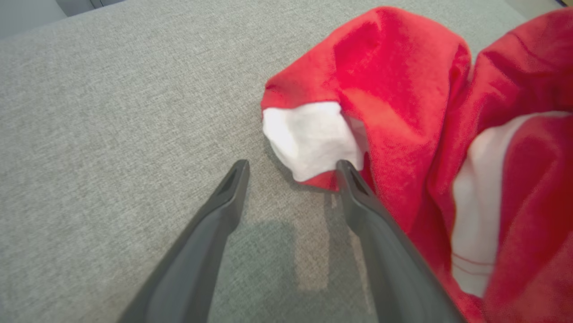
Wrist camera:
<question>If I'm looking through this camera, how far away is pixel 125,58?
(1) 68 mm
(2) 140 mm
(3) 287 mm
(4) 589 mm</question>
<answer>(2) 140 mm</answer>
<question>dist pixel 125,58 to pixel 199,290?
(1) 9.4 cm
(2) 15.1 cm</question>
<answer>(2) 15.1 cm</answer>
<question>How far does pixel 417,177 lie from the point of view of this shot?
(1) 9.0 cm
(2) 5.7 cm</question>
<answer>(1) 9.0 cm</answer>
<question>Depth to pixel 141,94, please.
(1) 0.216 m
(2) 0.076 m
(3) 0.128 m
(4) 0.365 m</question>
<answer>(3) 0.128 m</answer>
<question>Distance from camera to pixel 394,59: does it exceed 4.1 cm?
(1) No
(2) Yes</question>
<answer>(2) Yes</answer>
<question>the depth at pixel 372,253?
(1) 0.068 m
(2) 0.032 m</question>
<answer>(1) 0.068 m</answer>
